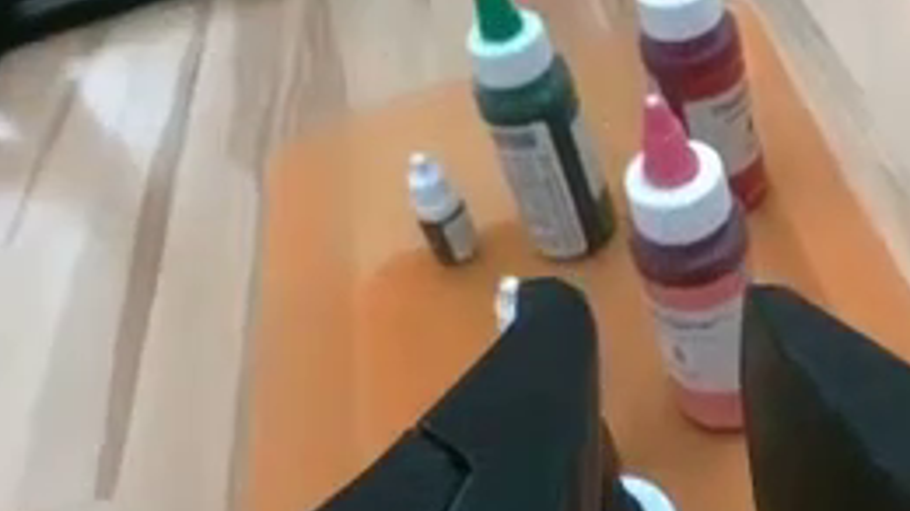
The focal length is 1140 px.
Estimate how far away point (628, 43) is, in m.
0.54
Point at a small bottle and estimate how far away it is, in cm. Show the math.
Location: (691, 40)
Endpoints: (648, 70), (741, 52)
Apparent span = sqrt((741 - 648)^2 + (70 - 52)^2) = 95 px
True span ≈ 3.2 cm
Distance = focal length * true span / apparent span = 1140 * 3.2 / 95 = 38.4 cm
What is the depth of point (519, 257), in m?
0.44
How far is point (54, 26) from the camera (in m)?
0.71
